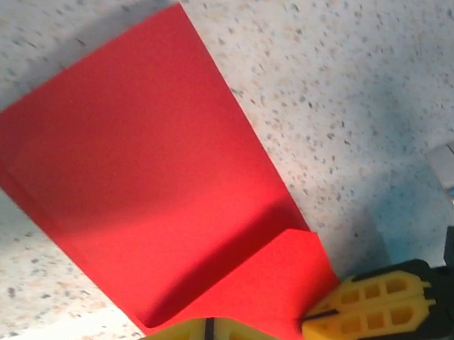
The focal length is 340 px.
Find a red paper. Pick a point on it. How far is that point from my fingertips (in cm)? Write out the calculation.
Where the fingertips would meet: pixel (208, 335), depth ~ 9.3 cm
Red paper: pixel (132, 157), depth ~ 14.5 cm
Forward = object depth - fingertip depth = 14.5 - 9.3 = 5.2 cm
Right of the fingertips ~ -3.2 cm
Down from the fingertips ~ -5.7 cm
Distance = sqrt(forward**2 + right**2 + down**2) = sqrt(5.2**2 + (-3.2)**2 + (-5.7)**2) = 8.4 cm
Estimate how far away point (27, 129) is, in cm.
12.9
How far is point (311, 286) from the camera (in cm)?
18.9
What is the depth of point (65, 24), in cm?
12.8
